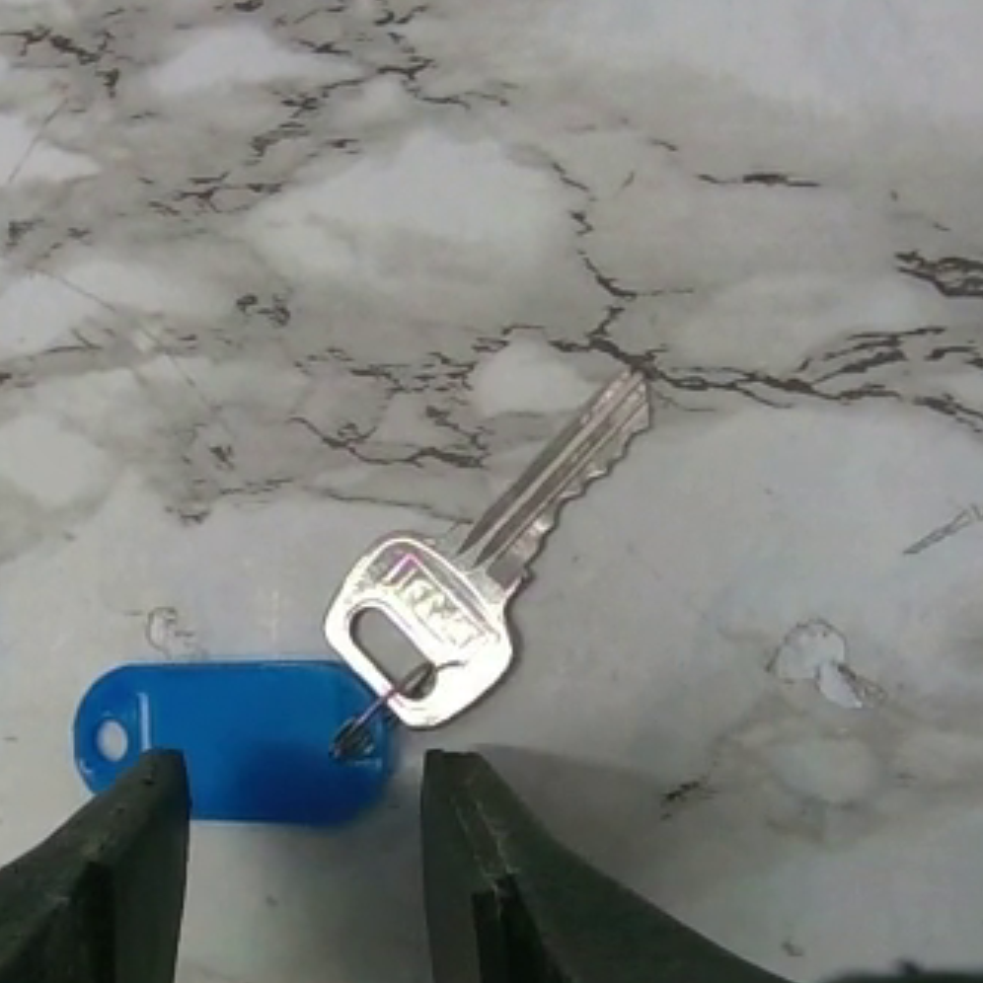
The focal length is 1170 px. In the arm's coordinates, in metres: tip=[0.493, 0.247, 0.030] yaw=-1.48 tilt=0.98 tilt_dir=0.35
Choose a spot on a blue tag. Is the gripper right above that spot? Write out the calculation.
Blue tag: at (250, 726)
Spot straight below the gripper: (329, 768)
Gap right in the picture ≈ -0.011 m
Gap up in the picture ≈ 0.006 m
Picture right, in the arm's axes = (cos(yaw), sin(yaw)) = (cos(-1.48), sin(-1.48)) = (0.091, -0.996)
Picture up, in the arm's axes = (-sin(yaw), cos(yaw)) = (0.996, 0.091)
Move = gap right · picture right + gap up · picture up = -0.011 · (0.091, -0.996) + 0.006 · (0.996, 0.091) = (0.005, 0.012) m
Target = tip + move = (0.493, 0.247) + (0.005, 0.012) = (0.498, 0.259) m
Distance to move = √(0.005² + 0.012²) = 0.013 m
Lined up (within 0.02 m)? 0.013 < 0.02, so yes
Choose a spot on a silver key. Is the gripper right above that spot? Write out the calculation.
Silver key: at (448, 587)
Spot straight below the gripper: (329, 768)
Gap right in the picture ≈ 0.016 m
Gap up in the picture ≈ 0.024 m
Picture right, in the arm's axes = (cos(yaw), sin(yaw)) = (cos(-1.48), sin(-1.48)) = (0.091, -0.996)
Picture up, in the arm's axes = (-sin(yaw), cos(yaw)) = (0.996, 0.091)
Move = gap right · picture right + gap up · picture up = 0.016 · (0.091, -0.996) + 0.024 · (0.996, 0.091) = (0.025, -0.014) m
Target = tip + move = (0.493, 0.247) + (0.025, -0.014) = (0.518, 0.233) m
Distance to move = √(0.025² + (-0.014)²) = 0.029 m
Lined up (within 0.02 m)? 0.029 ≥ 0.02, so no
